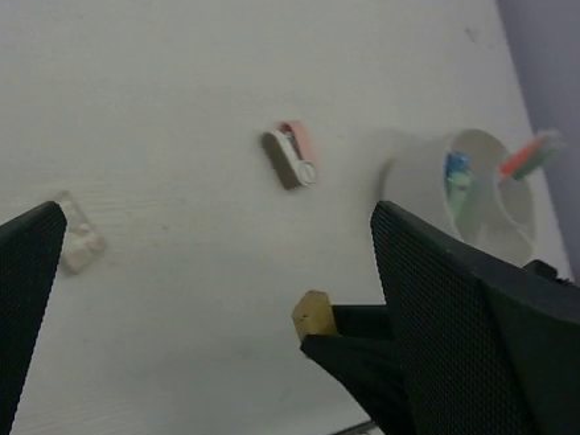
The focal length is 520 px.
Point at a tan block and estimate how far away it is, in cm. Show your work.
Position in the image: (312, 314)
Endpoints: (307, 292), (316, 333)
Size in the image = √((316 − 307)² + (333 − 292)²) = 42 px
Actual size ≈ 2.2 cm
Distance = focal length × actual size ÷ size in the image = 520 × 2.2 ÷ 42 = 27.2 cm
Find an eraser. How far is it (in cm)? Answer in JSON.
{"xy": [79, 238], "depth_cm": 37.8}
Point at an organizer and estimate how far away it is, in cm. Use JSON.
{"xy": [482, 195], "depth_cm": 47.8}
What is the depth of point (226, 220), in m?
0.448
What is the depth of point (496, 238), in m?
0.511
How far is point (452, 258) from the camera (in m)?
0.096
